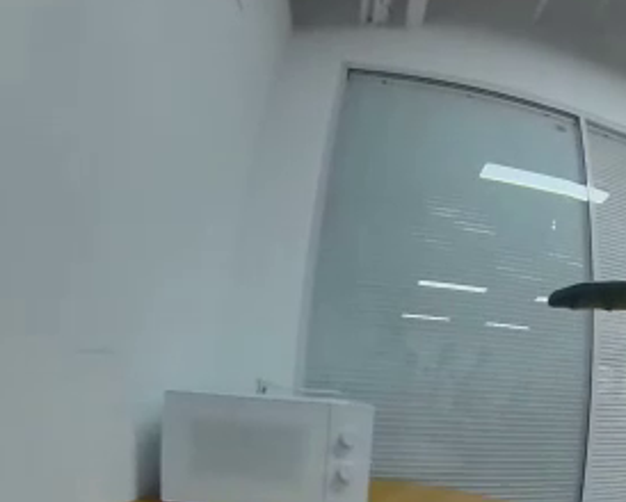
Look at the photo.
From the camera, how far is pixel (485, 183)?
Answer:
121.6 cm.
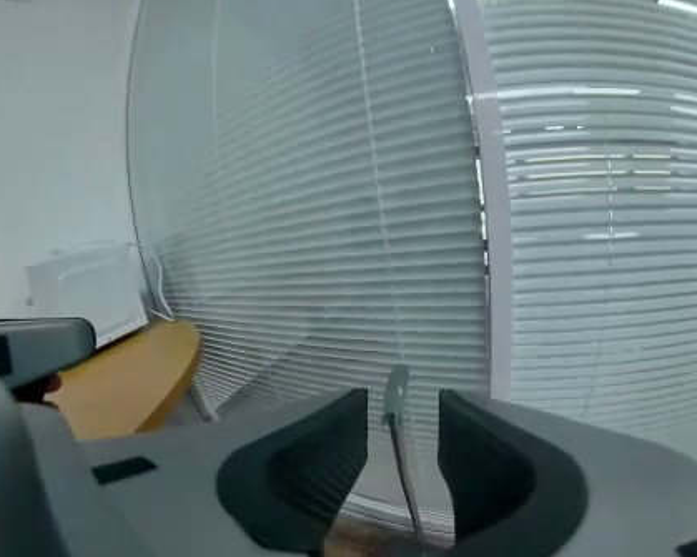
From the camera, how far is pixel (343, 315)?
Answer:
43.6 cm.
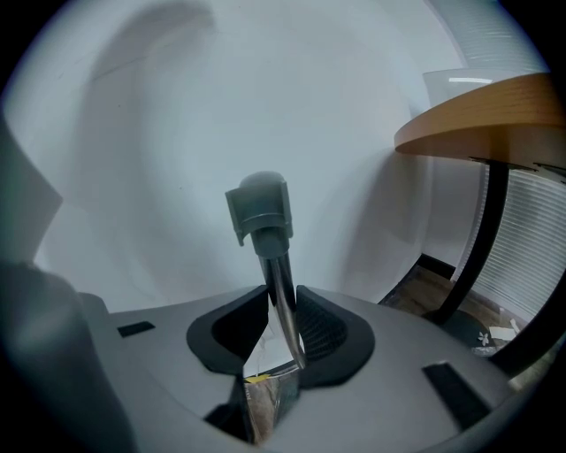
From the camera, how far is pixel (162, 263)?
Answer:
16.6 cm.
